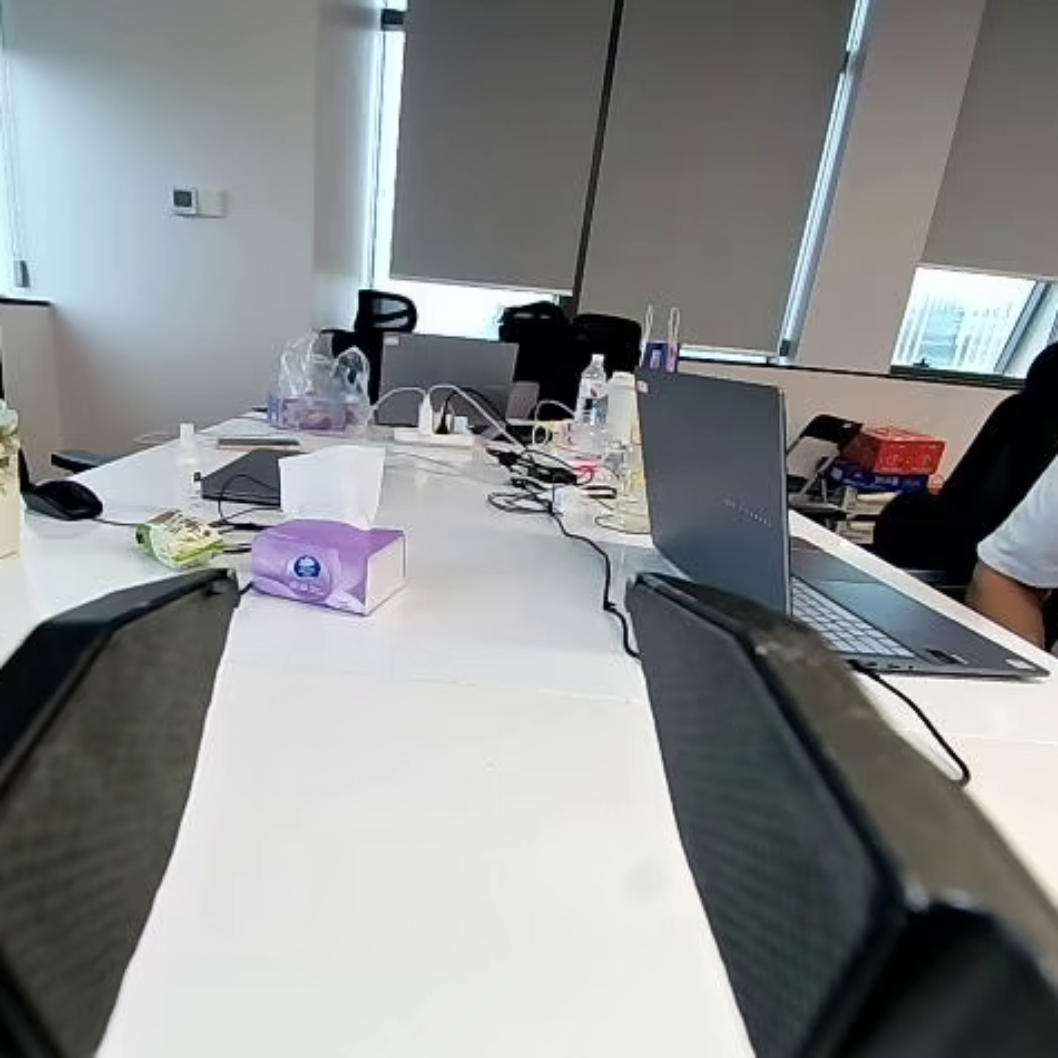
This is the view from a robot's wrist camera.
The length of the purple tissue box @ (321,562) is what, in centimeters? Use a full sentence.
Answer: Measured along its longest side, the purple tissue box @ (321,562) is about 14.3 centimeters.
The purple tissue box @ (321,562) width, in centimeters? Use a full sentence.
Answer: Measured across, the purple tissue box @ (321,562) comes to 7.6 centimeters.
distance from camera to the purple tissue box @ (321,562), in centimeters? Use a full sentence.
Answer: From the viewpoint of this photo, the purple tissue box @ (321,562) is 61.2 centimeters away.
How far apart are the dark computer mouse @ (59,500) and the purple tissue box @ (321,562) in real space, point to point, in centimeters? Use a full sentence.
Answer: The distance of the dark computer mouse @ (59,500) from the purple tissue box @ (321,562) is about 39.4 centimeters.
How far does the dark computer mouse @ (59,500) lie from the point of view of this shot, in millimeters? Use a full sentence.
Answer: The dark computer mouse @ (59,500) sits 792 millimeters from the camera.
